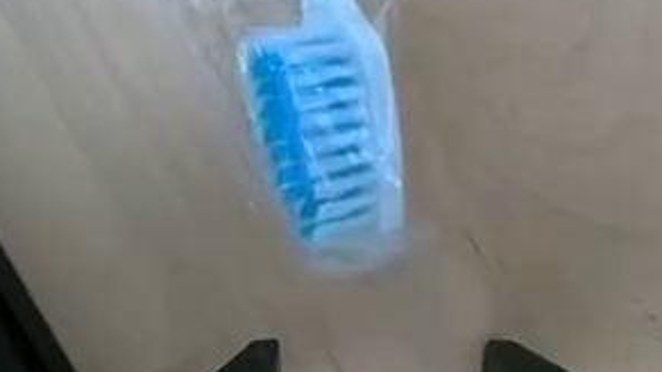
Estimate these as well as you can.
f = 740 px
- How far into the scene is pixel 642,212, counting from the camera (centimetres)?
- The camera is 10.3 cm from pixel 642,212.
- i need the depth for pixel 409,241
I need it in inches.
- Its depth is about 4.1 in.
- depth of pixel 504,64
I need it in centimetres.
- About 10.1 cm from the camera.
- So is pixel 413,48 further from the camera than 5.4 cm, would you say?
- Yes
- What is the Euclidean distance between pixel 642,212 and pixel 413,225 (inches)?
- ~1.2 in
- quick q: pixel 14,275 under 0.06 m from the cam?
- No
